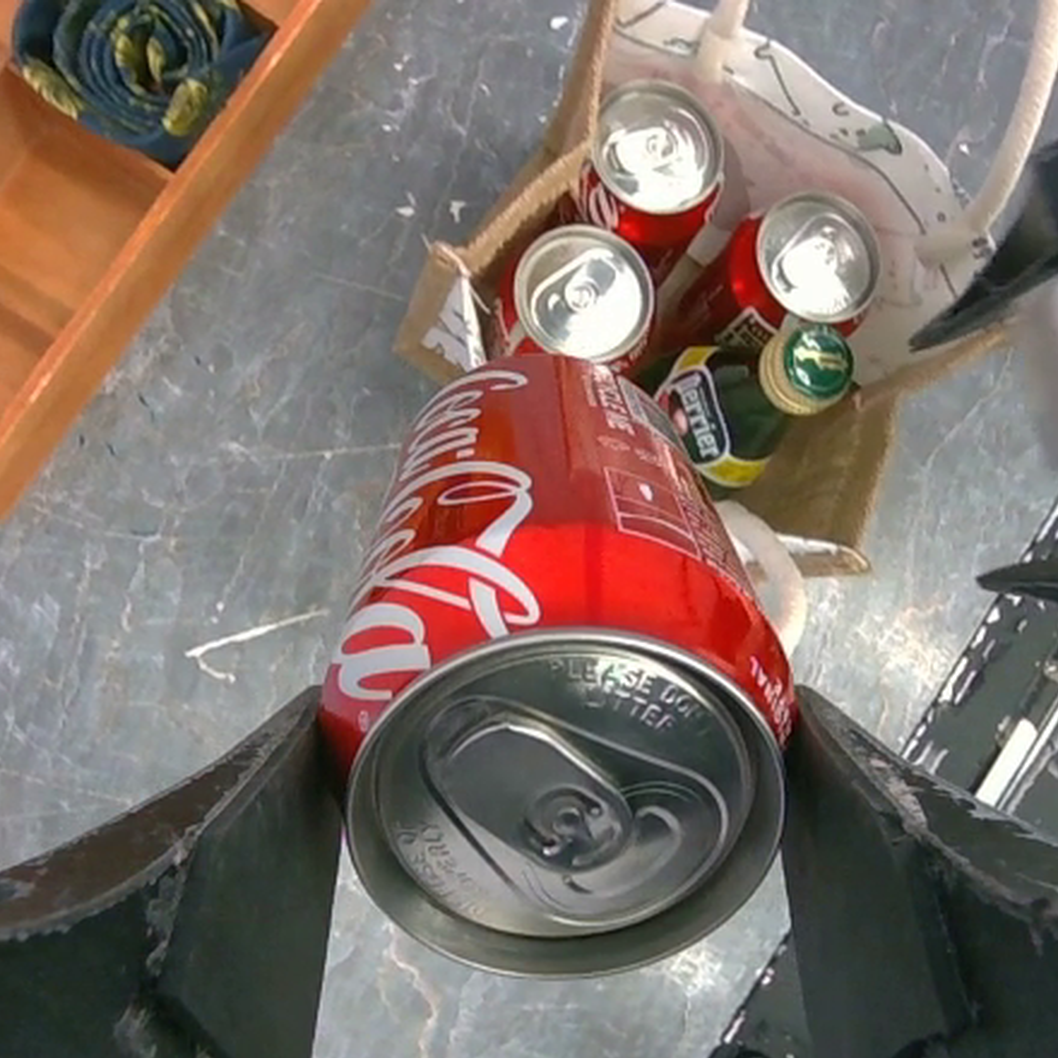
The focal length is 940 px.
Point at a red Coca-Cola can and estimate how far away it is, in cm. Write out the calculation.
Location: (799, 263)
Opposite edges: (691, 284), (879, 255)
Span in pixels = √((879 − 691)² + (284 − 255)²) = 190 px
Real span ≈ 7.9 cm
Distance = focal length × real span ÷ span in pixels = 940 × 7.9 ÷ 190 = 39.1 cm
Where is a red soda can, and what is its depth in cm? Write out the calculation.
Location: (575, 299)
Opposite edges: (501, 284), (653, 306)
Span in pixels = √((653 − 501)² + (306 − 284)²) = 154 px
Real span ≈ 5.9 cm
Distance = focal length × real span ÷ span in pixels = 940 × 5.9 ÷ 154 = 36.0 cm
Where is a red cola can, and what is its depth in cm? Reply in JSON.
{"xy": [559, 684], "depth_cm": 10.8}
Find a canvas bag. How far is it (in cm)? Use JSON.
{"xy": [794, 133], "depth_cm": 36.3}
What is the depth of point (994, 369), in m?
0.508
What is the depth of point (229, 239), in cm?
45.1
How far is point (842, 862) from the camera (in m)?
0.105
